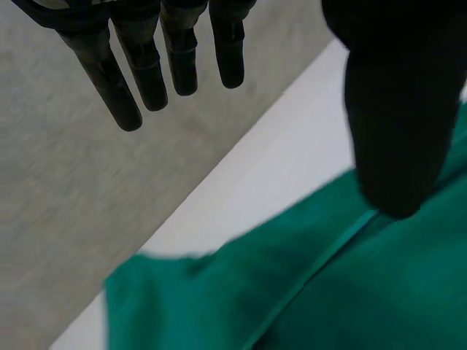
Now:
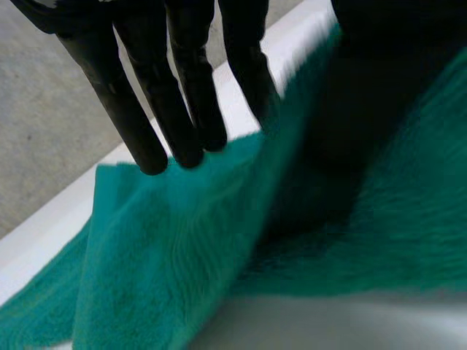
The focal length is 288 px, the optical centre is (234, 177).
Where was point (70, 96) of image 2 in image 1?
[141, 167]
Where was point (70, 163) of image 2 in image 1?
[144, 224]
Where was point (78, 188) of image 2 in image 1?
[155, 246]
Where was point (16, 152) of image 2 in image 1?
[103, 220]
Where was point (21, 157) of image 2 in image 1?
[107, 224]
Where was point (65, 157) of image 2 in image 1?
[140, 219]
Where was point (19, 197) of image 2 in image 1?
[107, 258]
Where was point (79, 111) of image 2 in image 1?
[148, 178]
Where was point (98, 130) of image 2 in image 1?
[164, 191]
